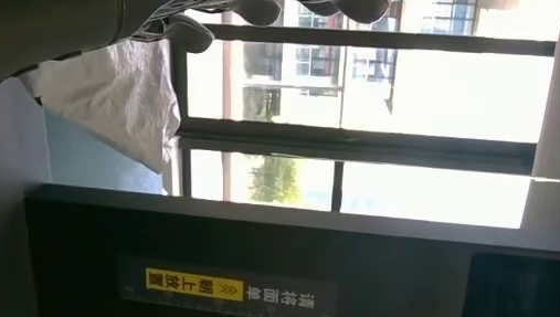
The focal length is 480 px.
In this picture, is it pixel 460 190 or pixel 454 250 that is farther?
pixel 460 190

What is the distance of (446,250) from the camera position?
1.205 ft

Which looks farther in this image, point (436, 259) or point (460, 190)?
point (460, 190)

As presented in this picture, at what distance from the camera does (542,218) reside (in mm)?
1848

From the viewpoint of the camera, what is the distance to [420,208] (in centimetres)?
210.9

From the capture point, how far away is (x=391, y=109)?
80.47 inches

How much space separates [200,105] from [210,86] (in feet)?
0.328

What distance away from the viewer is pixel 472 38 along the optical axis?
73.85 inches

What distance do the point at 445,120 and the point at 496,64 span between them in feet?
0.964

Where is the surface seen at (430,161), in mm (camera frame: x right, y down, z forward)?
(626, 12, 2027)

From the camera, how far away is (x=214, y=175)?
7.414ft

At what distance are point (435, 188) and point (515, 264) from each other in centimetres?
177.8

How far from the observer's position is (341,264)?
0.384 m

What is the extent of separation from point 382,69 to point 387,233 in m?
1.720

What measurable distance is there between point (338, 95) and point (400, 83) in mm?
262

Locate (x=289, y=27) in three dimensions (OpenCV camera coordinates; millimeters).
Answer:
(40, -555, 1997)

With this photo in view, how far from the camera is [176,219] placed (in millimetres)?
396

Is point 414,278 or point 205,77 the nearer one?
point 414,278

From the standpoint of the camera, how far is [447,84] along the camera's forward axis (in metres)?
1.966

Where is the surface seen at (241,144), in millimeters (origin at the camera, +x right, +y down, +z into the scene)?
(-174, -66, 2134)

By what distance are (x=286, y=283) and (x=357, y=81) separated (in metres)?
1.725
